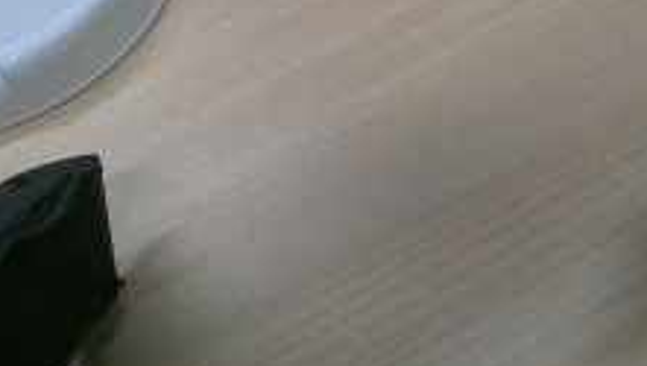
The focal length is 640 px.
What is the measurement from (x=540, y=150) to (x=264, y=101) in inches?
1.91

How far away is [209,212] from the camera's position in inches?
4.15

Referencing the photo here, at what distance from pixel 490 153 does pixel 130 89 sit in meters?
0.065

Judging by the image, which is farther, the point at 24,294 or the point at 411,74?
the point at 411,74

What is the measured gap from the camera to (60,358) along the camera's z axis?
7.6 cm

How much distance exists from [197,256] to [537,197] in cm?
5.6

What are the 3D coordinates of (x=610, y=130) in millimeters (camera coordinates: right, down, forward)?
(50, -9, 107)

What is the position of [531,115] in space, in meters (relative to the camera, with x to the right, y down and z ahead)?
(0.037, -0.012, 0.109)

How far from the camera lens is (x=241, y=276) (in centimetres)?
10.1

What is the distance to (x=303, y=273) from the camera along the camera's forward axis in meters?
0.101

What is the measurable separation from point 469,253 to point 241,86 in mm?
49

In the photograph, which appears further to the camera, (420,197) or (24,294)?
(420,197)

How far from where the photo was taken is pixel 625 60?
0.112 metres

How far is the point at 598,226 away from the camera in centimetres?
10.1

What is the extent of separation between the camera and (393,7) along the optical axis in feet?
0.392

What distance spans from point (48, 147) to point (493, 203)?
0.076 metres

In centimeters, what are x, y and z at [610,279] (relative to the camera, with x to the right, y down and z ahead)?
(4.5, 1.5, 9.7)

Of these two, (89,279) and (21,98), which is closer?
(89,279)

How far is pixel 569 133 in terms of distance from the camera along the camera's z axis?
0.352 ft

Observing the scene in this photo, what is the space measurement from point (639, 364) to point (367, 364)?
4.0cm

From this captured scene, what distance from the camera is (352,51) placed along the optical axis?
4.57 inches
